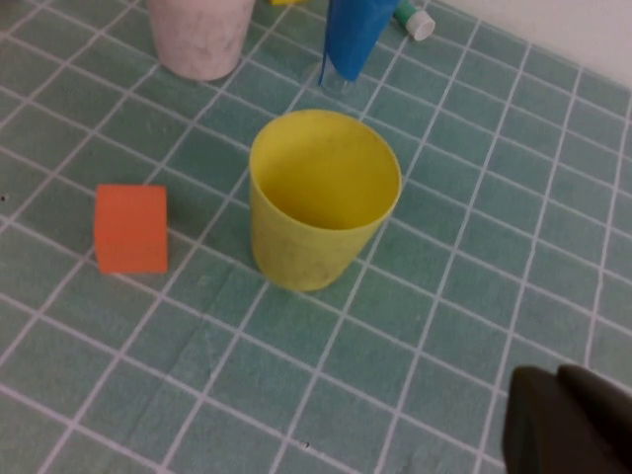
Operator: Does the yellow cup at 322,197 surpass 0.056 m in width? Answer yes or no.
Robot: yes
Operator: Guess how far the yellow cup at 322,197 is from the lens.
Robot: about 14.4 in
